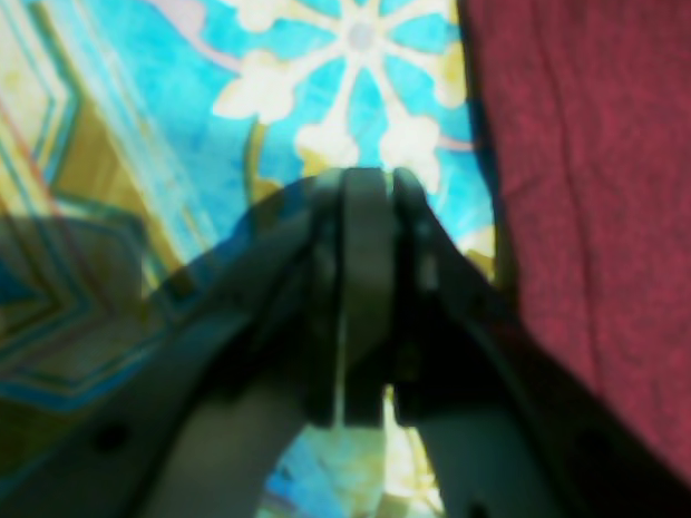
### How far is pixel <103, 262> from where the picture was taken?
0.112 m

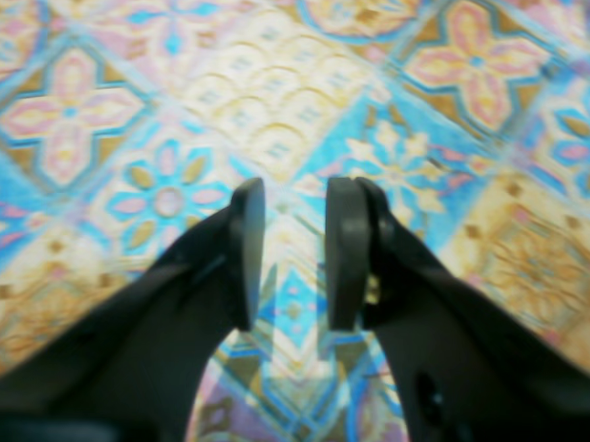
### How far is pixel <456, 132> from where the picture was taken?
0.191 m

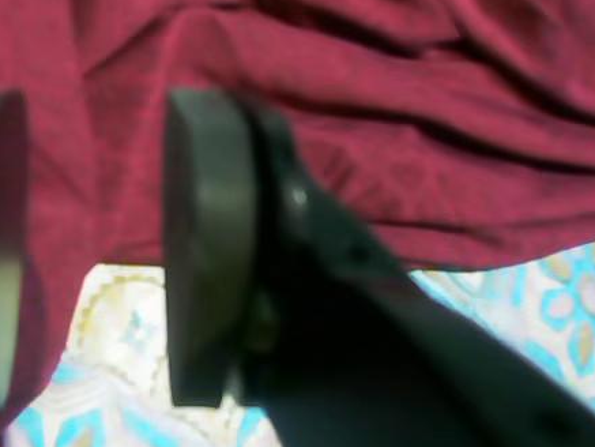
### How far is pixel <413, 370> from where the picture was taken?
0.073 m

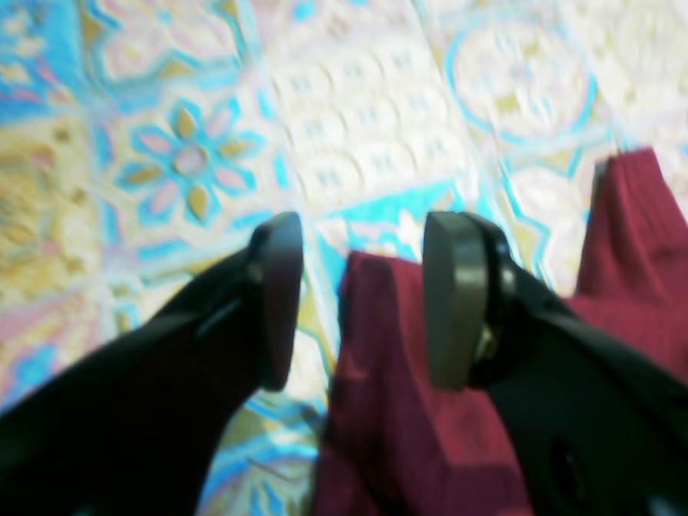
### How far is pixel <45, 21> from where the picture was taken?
0.245 m

